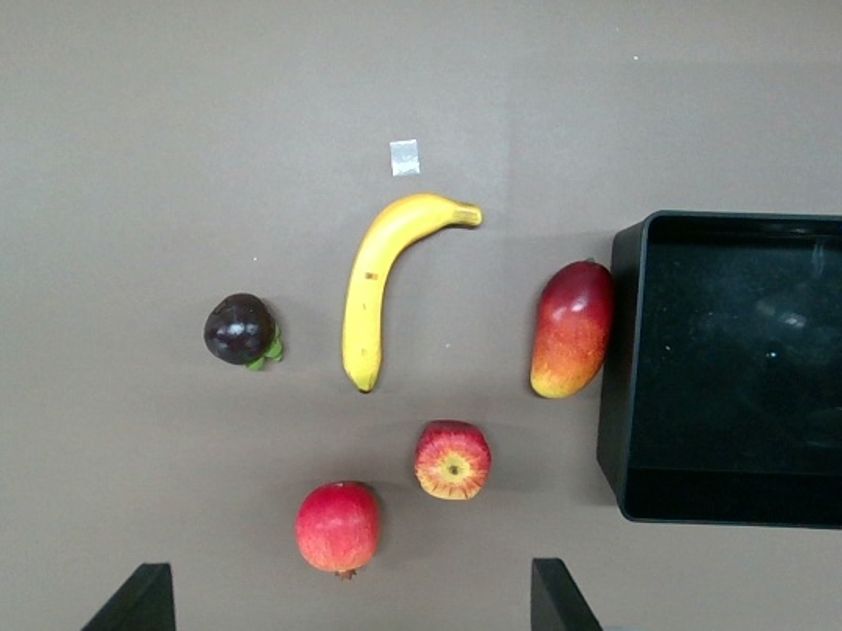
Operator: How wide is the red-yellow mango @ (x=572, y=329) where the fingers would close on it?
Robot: 6.0 centimeters
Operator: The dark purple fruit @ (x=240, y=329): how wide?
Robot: 5.9 centimeters
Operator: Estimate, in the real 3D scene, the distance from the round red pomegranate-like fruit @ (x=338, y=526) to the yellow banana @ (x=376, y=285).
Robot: 20.9 centimeters
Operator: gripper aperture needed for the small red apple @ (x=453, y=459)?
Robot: 6.6 centimeters
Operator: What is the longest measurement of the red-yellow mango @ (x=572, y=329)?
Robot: 11.5 centimeters
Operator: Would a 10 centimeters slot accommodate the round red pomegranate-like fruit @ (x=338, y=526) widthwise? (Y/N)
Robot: Y
